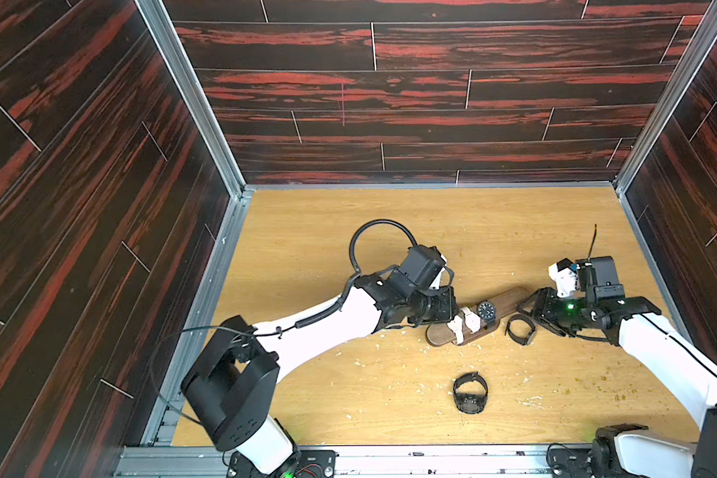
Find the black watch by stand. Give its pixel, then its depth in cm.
(508, 330), 92.4 cm
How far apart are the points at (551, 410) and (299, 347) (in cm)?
59.7
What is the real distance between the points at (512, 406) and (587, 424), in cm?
15.5
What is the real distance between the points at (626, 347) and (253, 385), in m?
0.516
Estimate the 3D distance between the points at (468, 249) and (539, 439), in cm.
46.6
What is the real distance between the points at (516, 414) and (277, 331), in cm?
57.2
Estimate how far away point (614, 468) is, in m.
0.658
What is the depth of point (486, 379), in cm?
85.7
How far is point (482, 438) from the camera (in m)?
0.795
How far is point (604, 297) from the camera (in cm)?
67.5
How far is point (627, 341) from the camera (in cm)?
59.0
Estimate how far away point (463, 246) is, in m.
1.085
